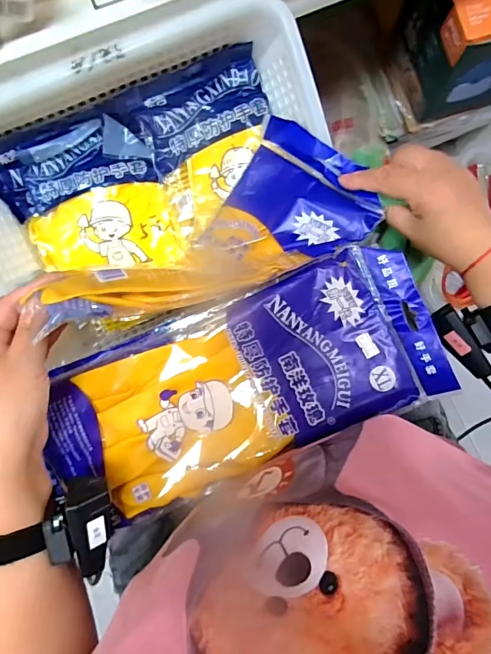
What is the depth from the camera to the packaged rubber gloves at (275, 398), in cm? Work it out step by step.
Opposite edges: (47, 464), (430, 311)
Physical span across the view ≈ 35.5 cm
Span in the image = √((430 - 47)² + (464 - 311)²) = 412 px
Focal length ≈ 420 px
Distance from the camera = focal length · physical span / span in the image = 420 · 35.5 / 412 = 36.2 cm
